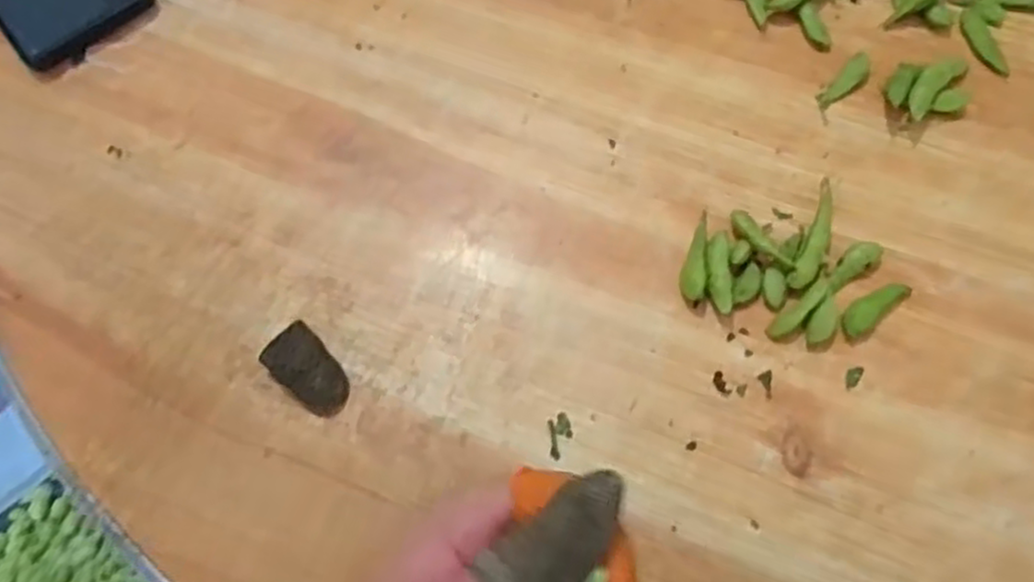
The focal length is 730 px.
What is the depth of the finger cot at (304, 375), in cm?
31.7
